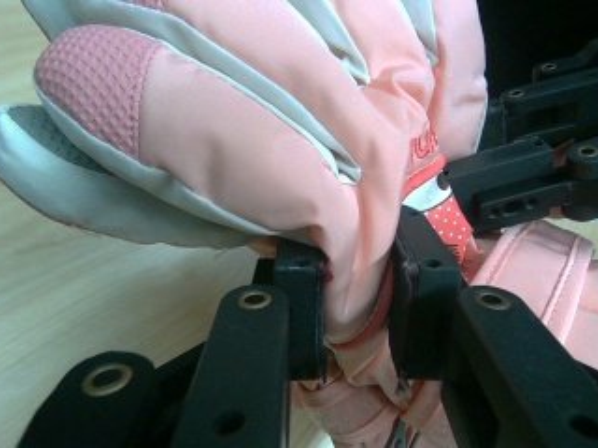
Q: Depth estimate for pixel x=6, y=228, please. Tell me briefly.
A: About 20.8 centimeters from the camera.
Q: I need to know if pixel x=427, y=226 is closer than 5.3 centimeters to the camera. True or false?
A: False
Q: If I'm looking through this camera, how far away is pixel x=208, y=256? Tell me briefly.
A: It's roughly 23.4 centimeters from the lens.
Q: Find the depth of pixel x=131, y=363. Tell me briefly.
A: 6.3 centimeters.
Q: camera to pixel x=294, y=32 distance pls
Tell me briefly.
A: It's roughly 7.3 centimeters from the lens.
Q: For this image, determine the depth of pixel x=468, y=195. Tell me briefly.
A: Close to 9.5 centimeters.
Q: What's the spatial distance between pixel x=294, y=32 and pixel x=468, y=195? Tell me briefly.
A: 5.4 centimeters or so.
